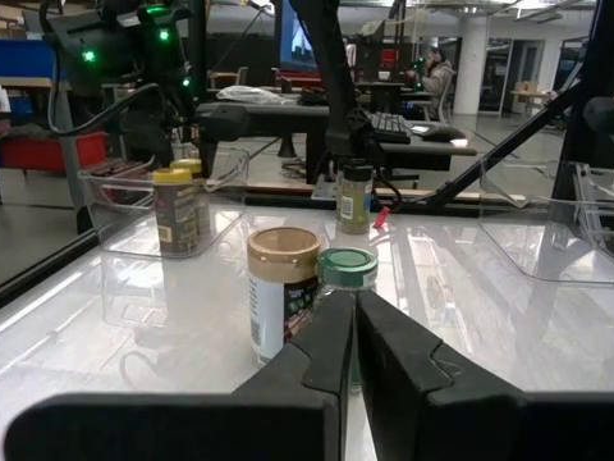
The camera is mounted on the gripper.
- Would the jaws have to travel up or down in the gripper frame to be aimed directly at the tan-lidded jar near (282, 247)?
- In the gripper's own frame, pointing straight at the tan-lidded jar near (282, 247) requires the gripper to move down.
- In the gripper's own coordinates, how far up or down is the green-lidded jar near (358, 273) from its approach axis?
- The up/down move of the end effector in its own frame that lines it up with the green-lidded jar near (358, 273) is 54 mm down.
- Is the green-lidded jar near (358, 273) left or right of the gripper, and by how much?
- Measured left/right from the fingertips, the green-lidded jar near (358, 273) sits 16 mm to the right.
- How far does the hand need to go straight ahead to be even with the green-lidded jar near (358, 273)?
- The forward offset of the green-lidded jar near (358, 273) from the gripper's fingertips along the approach axis is 137 mm.
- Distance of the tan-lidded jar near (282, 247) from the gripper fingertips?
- The distance separating the tan-lidded jar near (282, 247) from the fingertips is 214 mm.
